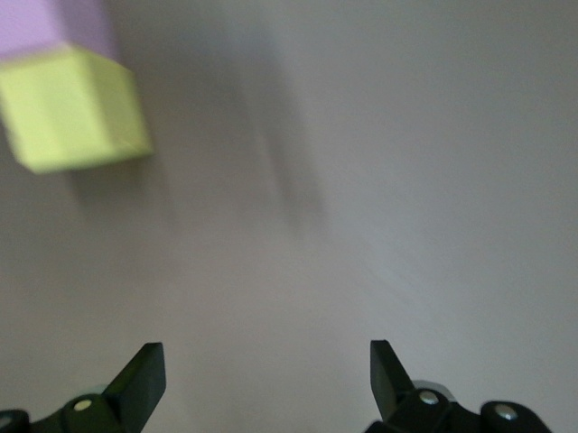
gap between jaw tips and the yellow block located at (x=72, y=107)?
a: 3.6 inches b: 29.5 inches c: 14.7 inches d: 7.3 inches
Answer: d
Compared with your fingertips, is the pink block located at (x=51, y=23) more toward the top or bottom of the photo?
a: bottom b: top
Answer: b
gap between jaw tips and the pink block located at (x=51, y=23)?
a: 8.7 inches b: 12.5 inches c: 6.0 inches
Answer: a
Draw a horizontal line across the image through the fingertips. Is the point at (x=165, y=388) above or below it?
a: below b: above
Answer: a
